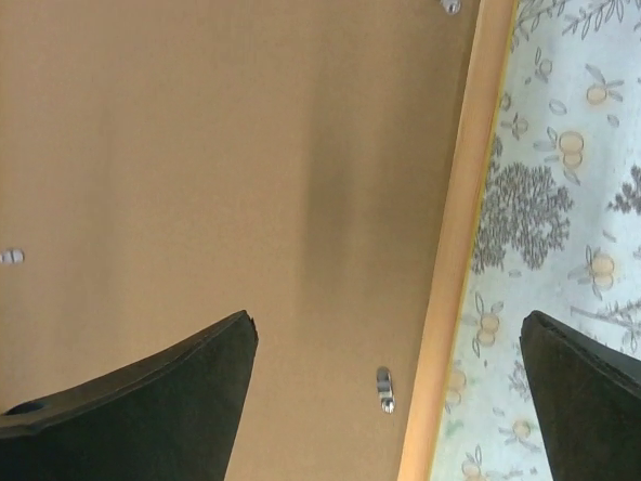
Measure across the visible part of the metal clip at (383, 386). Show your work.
Physical size ≈ 2.6 cm
Opposite edges: (381, 367), (388, 413)
Apparent size = √((388 − 381)² + (413 − 367)²) = 47 px
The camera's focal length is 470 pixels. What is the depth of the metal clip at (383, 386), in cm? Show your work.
Depth = focal length × physical size ÷ apparent size = 470 × 2.6 ÷ 47 = 26.0 cm
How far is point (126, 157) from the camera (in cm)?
28.7
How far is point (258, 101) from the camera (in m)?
0.259
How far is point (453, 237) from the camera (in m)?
0.236
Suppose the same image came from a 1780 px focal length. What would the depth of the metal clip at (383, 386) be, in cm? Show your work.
Depth = focal length × physical size ÷ apparent size = 1780 × 2.6 ÷ 47 = 98.5 cm
